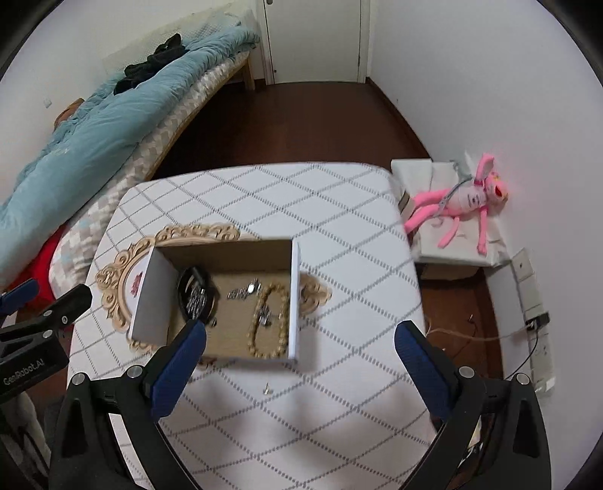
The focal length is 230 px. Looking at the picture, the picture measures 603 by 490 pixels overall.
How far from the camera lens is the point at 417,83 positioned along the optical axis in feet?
2.870

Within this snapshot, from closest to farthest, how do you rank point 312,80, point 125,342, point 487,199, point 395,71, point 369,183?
1. point 125,342
2. point 369,183
3. point 487,199
4. point 395,71
5. point 312,80

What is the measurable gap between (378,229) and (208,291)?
0.243 meters

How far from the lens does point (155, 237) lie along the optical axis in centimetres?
33.8

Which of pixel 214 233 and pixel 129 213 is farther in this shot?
pixel 129 213

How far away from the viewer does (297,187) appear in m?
0.369

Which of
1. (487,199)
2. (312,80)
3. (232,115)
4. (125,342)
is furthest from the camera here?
(312,80)

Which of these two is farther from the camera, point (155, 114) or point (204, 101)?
point (204, 101)

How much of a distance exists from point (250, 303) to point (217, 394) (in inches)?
4.72

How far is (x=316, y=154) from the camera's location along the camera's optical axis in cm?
111.0

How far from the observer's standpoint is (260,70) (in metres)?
1.577

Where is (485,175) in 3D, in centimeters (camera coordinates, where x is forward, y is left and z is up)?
(51.7, -57.3, 25.0)

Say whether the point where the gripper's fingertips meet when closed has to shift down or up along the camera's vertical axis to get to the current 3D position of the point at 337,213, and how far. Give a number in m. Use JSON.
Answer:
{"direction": "up", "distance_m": 0.099}

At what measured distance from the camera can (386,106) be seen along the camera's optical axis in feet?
4.548

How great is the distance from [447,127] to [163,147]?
3.592 ft

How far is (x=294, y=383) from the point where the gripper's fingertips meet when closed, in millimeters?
142

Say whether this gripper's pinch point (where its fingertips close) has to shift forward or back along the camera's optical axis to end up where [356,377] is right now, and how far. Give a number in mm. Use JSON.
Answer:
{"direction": "forward", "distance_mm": 97}

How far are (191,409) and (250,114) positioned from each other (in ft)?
5.531

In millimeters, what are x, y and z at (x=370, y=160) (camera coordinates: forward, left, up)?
(1084, -363, 494)

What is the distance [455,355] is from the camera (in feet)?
1.928

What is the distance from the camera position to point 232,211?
1.153ft

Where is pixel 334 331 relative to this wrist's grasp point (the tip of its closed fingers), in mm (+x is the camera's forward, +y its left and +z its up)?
(125, -39, -49)

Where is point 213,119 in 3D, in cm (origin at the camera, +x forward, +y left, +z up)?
(141.4, 63.8, 101.0)

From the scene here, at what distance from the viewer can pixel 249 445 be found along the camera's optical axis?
0.190 meters

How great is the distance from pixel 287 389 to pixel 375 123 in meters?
1.547

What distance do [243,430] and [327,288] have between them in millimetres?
199

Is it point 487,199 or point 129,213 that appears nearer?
point 129,213
